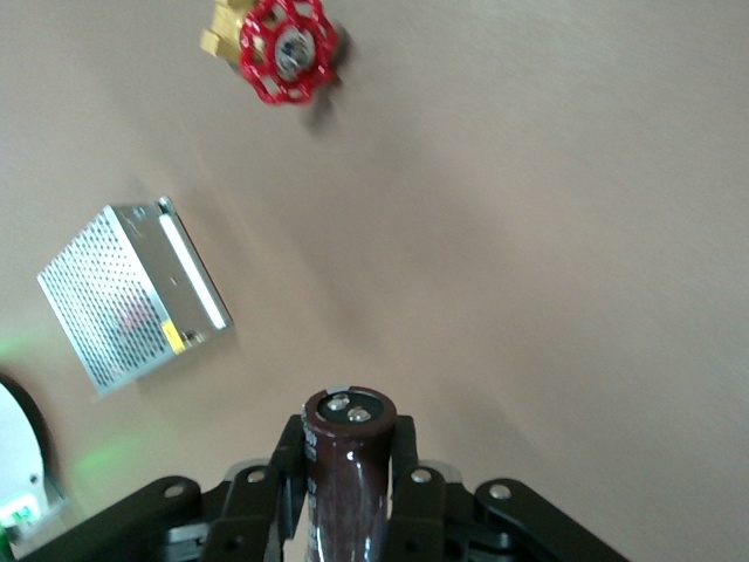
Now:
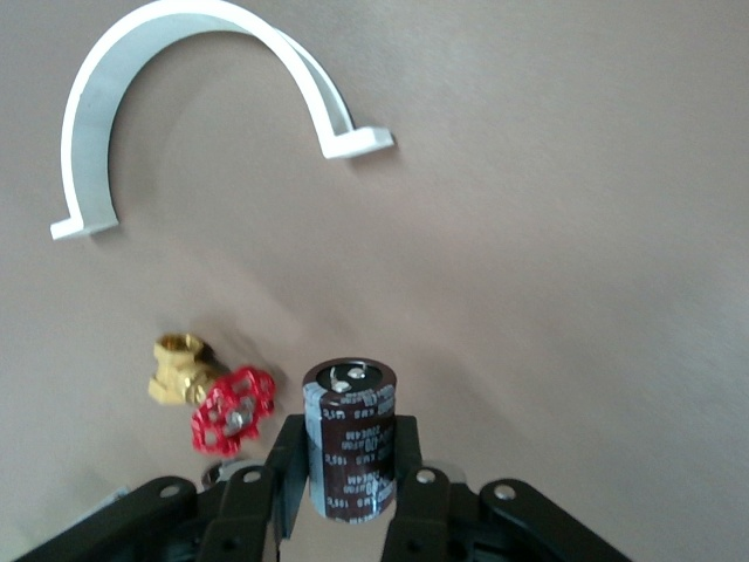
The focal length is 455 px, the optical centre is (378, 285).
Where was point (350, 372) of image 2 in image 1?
moved
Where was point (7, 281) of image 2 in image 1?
out of view
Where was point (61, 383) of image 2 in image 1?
[117, 77]
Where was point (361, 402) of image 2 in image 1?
moved
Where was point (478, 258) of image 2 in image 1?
out of view
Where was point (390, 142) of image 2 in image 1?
out of view
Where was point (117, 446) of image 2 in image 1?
[164, 149]
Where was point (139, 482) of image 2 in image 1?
[181, 191]
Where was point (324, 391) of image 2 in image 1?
moved
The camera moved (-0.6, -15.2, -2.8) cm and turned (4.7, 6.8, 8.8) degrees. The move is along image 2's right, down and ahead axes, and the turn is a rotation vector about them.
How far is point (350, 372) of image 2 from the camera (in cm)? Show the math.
In image 1: it moved, so can't triangulate
Depth ~ 14.9 cm
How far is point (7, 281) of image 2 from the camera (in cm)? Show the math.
In image 1: out of view, so can't triangulate
Depth ~ 30.6 cm
